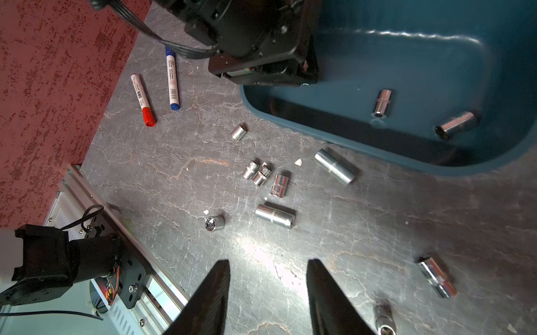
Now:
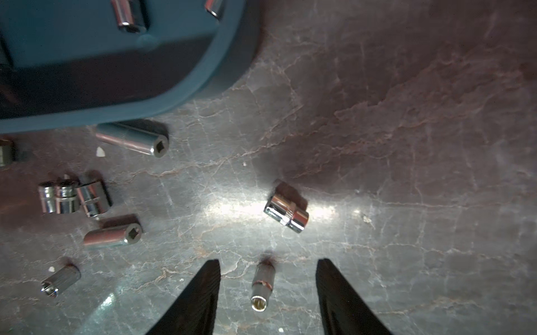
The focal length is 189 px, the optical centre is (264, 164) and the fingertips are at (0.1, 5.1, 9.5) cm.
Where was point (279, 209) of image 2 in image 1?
[432, 270]
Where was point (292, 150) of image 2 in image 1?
[455, 233]
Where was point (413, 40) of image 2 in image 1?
out of view
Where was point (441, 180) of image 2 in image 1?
out of view
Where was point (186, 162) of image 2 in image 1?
[358, 198]
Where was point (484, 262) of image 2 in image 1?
out of view
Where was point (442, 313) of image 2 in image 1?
out of view
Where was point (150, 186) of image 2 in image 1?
[320, 198]
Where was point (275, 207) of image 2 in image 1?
[428, 267]
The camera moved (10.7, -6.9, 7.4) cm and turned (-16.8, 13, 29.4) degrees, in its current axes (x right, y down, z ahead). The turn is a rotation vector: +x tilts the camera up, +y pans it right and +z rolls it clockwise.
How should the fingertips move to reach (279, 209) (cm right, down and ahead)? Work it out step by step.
Same point in image 1: (432, 270)
Lens distortion: small
Without the rotation = (432, 270) rotated by (16.8, -13, -29.4) degrees = (373, 133)
Parallax in x = 373 - 279 = 94 px
Pixels from centre = 373 - 264 = 109 px
Depth = (focal length * move right - pixels from centre * move ahead) / parallax = (189 * 10.7 - 109 * 7.4) / 94 = (2022.3 - 806.6) / 94 = 1215.7 / 94 = 12.9 cm
Right of the camera ~ 1.1 cm
Down from the camera ~ 2.9 cm
From the fingertips = (right, down, depth) - fingertips = (1.1, 2.9, 12.9) - (0.1, 5.1, 9.5) = (1.0, -2.2, 3.4) cm
If I closed now, would that point be between the fingertips? no
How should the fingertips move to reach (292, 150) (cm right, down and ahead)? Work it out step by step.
Same point in image 1: (455, 233)
Lens distortion: small
Without the rotation = (455, 233) rotated by (16.8, -13, -29.4) degrees = (380, 96)
Parallax in x = 380 - 292 = 88 px
Pixels from centre = 380 - 264 = 116 px
Depth = (focal length * move right - pixels from centre * move ahead) / parallax = (189 * 10.7 - 116 * 7.4) / 88 = (2022.3 - 858.4) / 88 = 1163.9 / 88 = 13.2 cm
Right of the camera = (x - centre x) * depth / focal length = (292 - 264) * 13.2 / 189 = 2.0 cm
Down from the camera = (y - centre y) * depth / focal length = (150 - 164) * 13.2 / 189 = -1.0 cm
From the fingertips = (right, down, depth) - fingertips = (2.0, -1.0, 13.2) - (0.1, 5.1, 9.5) = (1.9, -6.1, 3.7) cm
If I closed now, would that point be between the fingertips? no
